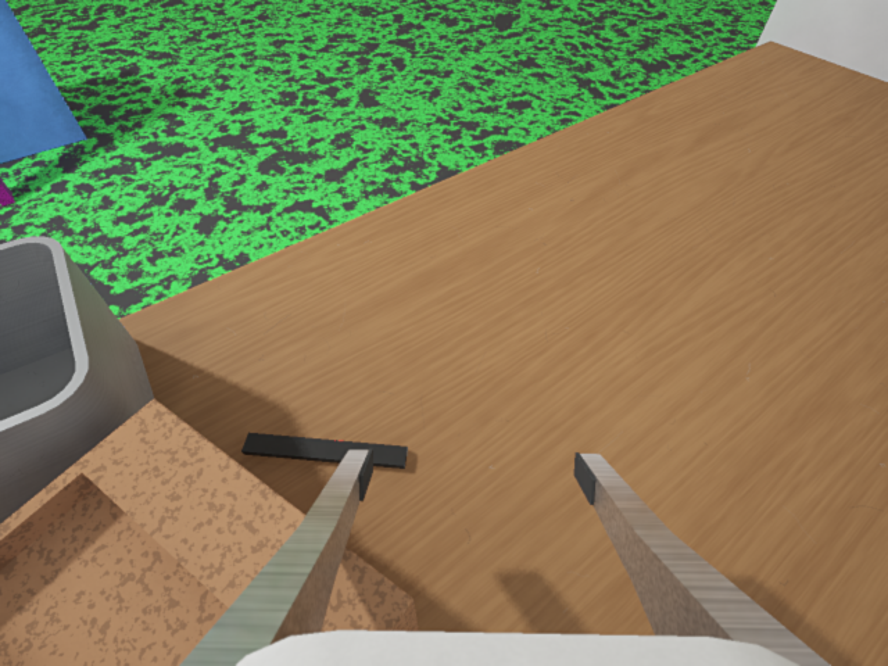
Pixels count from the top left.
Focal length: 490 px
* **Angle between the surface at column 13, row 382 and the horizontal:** 0 deg
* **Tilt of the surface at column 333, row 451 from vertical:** 88 deg
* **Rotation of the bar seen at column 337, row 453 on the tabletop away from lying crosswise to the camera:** 5 deg
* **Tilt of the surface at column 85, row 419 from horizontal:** 90 deg
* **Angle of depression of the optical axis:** 51 deg
